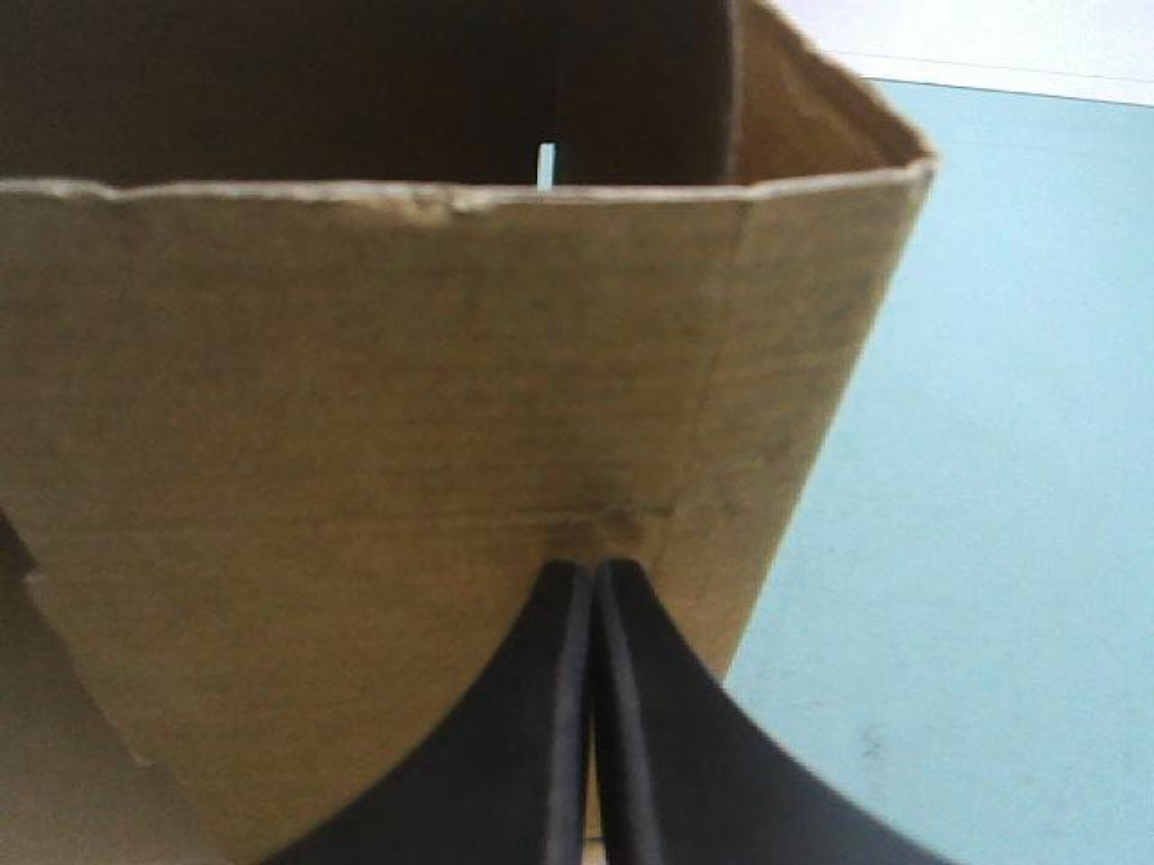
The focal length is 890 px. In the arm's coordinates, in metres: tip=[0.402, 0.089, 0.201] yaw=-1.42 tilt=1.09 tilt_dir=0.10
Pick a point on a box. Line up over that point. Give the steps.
Box: pixel (334, 377)
Where the gripper would land: (585, 624)
Gap right in the image ≈ -0.030 m
Gap up in the image ≈ 0.003 m
Image right, in the arm's axes = (cos(yaw), sin(yaw)) = (cos(-1.42), sin(-1.42)) = (0.150, -0.989)
Image up, in the arm's axes = (-sin(yaw), cos(yaw)) = (0.989, 0.150)
Move = gap right · image right + gap up · image up = -0.030 · (0.150, -0.989) + 0.003 · (0.989, 0.150) = (-0.002, 0.030) m
New position = tip + move = (0.402, 0.089) + (-0.002, 0.030) = (0.400, 0.119) m
Distance to move = √((-0.002)² + 0.030²) = 0.030 m
Lined up to begin with (within 0.02 m)? 0.030 ≥ 0.02, so no
